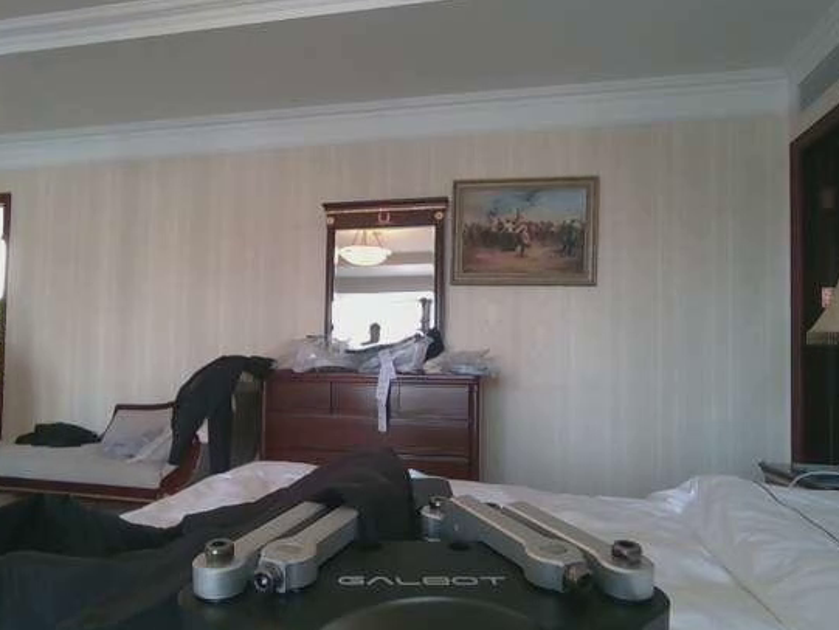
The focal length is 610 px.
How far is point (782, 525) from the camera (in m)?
0.952
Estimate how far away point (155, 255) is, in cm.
401.7
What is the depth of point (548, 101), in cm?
346.0
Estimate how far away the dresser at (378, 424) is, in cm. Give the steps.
True span: about 114.7 cm
Opposite edges: (264, 420), (479, 428)
Span in pixels = sqrt((479 - 264)^2 + (428 - 420)^2) = 215 px
Distance = focal length * true span / span in pixels = 610 * 114.7 / 215 = 325.4 cm
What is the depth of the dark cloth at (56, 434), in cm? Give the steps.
True span: about 46.6 cm
Opposite edges: (20, 434), (96, 434)
Span in pixels = 96 - 20 = 76 px
Distance = focal length * true span / span in pixels = 610 * 46.6 / 76 = 374.0 cm
